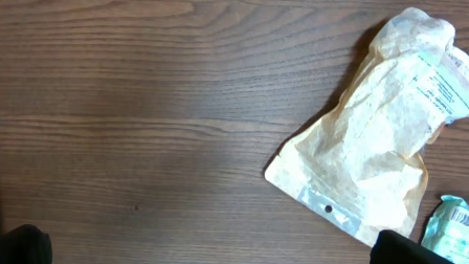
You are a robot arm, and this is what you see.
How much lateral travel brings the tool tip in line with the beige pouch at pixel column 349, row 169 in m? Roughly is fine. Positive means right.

0.14

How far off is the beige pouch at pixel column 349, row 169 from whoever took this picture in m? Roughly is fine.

0.33

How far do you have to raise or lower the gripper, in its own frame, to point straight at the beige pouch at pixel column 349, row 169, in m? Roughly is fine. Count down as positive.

0.11

